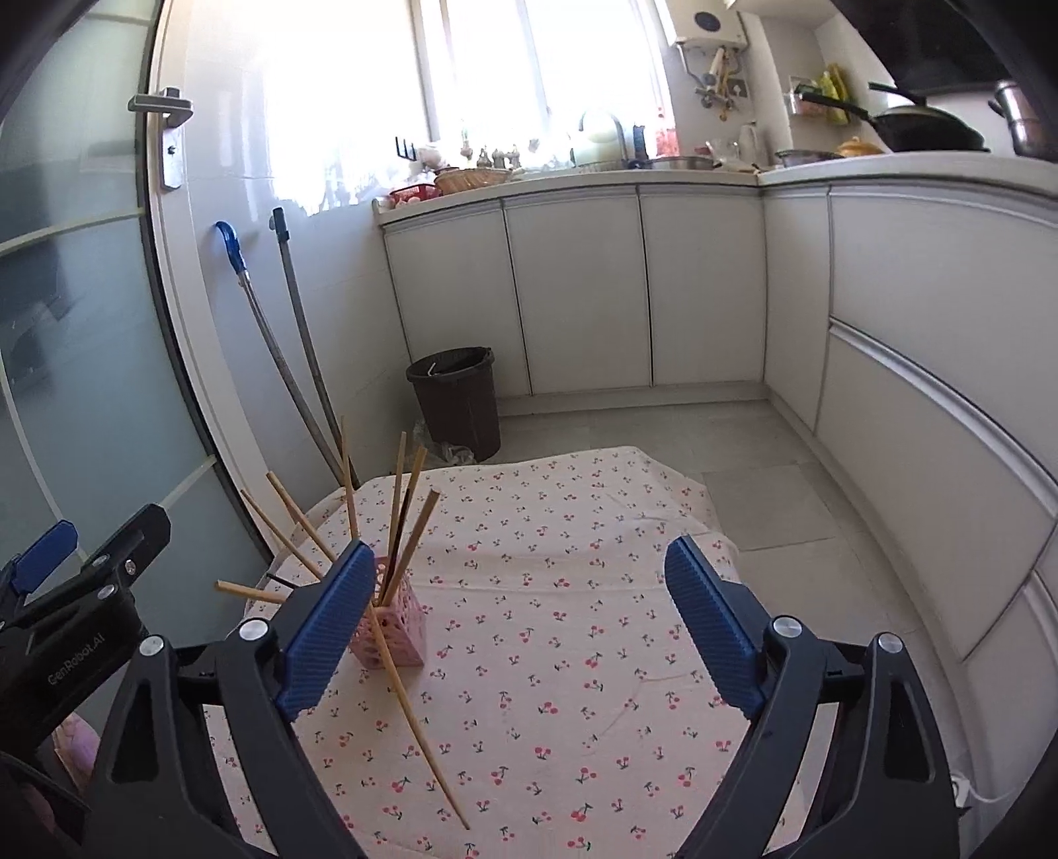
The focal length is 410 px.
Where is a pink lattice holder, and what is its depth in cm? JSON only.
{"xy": [402, 622], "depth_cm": 33.9}
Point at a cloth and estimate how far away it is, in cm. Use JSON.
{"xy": [570, 711], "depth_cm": 30.0}
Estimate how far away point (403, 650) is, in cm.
34.8
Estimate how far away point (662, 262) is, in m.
1.098
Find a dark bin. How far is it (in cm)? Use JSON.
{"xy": [453, 380], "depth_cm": 107.0}
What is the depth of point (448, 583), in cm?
46.5
